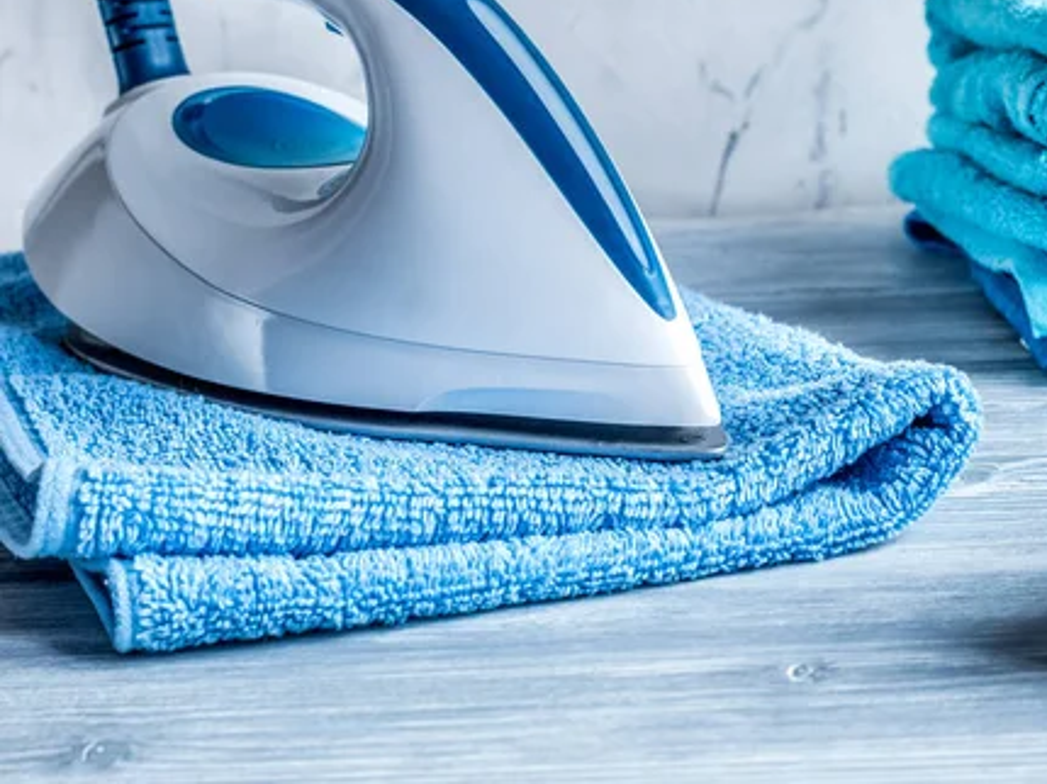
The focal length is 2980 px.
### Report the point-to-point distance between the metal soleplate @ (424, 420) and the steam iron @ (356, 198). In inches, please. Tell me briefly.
From the metal soleplate @ (424, 420) to the steam iron @ (356, 198) it is 3.1 in.

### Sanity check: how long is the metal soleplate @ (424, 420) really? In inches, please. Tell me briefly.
Physically, the metal soleplate @ (424, 420) is about 8.4 in in length.

